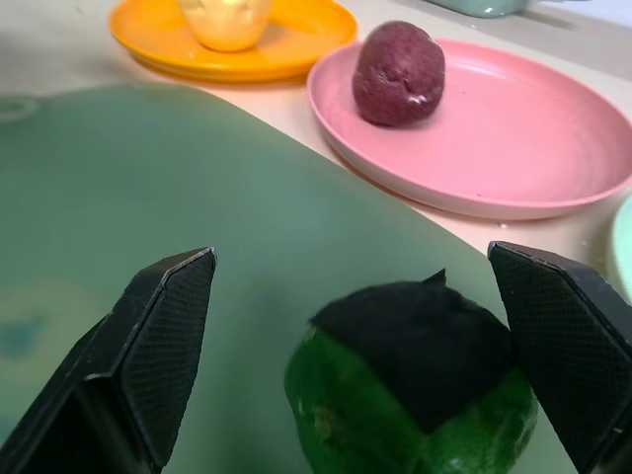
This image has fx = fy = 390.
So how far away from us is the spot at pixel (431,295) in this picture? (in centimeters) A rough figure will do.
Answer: 10 cm.
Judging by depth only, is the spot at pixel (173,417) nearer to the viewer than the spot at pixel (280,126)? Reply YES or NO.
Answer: YES.
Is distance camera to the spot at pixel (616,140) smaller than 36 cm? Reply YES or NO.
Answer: YES.
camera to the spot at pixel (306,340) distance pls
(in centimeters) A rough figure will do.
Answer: 10 cm.
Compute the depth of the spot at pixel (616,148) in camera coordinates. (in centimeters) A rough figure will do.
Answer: 22 cm.
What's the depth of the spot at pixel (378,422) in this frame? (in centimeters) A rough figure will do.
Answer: 7 cm.
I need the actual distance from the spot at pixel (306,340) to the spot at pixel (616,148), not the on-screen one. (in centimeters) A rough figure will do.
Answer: 22 cm.
